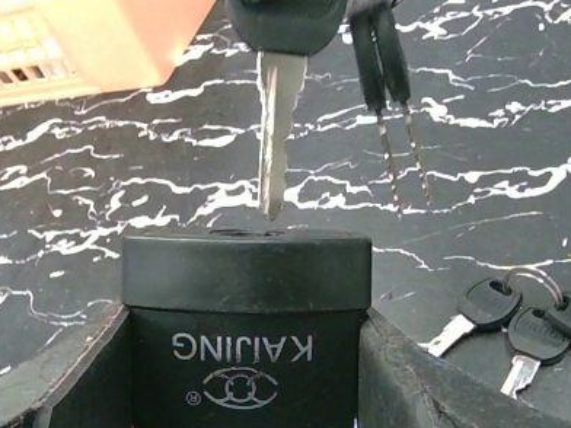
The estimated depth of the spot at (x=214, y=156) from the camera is 37.0 centimetres.
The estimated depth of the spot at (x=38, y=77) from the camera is 49.3 centimetres.
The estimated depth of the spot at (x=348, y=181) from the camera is 31.6 centimetres.
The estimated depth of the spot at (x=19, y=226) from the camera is 38.9 centimetres.
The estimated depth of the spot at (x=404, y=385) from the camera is 9.9 centimetres.
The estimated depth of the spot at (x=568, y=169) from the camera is 27.5 centimetres.
